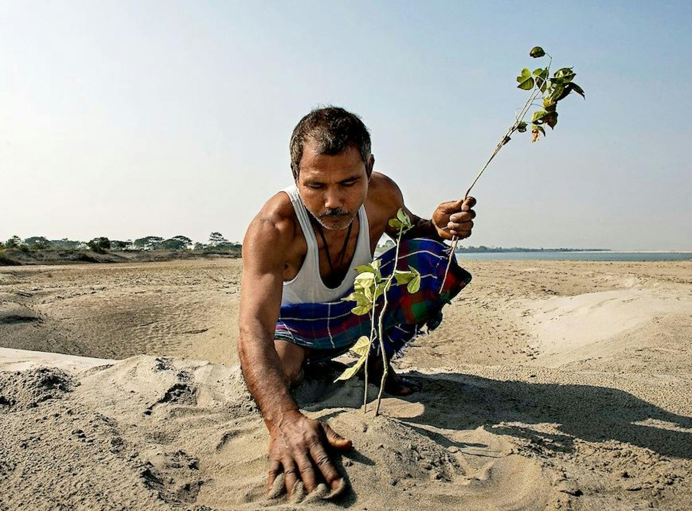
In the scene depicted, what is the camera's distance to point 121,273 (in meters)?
11.7

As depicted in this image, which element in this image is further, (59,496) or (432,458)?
(432,458)

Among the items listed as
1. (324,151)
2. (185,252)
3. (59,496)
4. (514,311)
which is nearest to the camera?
(59,496)

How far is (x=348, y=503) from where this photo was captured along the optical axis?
4.72 feet

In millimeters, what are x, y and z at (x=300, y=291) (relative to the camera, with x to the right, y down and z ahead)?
(-242, 189, 2631)

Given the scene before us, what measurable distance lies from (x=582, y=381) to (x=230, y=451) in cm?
210

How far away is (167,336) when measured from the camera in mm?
5352

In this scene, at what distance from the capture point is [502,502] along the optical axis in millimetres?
1518

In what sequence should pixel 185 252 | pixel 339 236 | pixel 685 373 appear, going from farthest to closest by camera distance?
pixel 185 252 → pixel 685 373 → pixel 339 236

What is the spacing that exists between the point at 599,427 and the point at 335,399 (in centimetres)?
122

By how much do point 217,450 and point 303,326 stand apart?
37.1 inches

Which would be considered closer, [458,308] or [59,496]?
[59,496]

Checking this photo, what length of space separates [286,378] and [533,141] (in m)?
1.56

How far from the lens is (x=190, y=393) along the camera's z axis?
240 centimetres

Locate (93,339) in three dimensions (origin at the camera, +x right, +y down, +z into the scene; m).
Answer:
(-2.52, 0.84, 4.99)

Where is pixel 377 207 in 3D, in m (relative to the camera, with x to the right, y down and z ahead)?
(0.19, -0.28, 2.91)

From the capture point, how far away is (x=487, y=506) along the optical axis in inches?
58.4

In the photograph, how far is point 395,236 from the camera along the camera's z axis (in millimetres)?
3027

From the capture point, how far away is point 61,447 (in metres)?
1.70

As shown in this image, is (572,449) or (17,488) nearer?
(17,488)

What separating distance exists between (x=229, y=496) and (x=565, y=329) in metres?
4.55

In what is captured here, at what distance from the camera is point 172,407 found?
7.22 feet

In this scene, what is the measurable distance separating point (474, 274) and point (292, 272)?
1098 cm
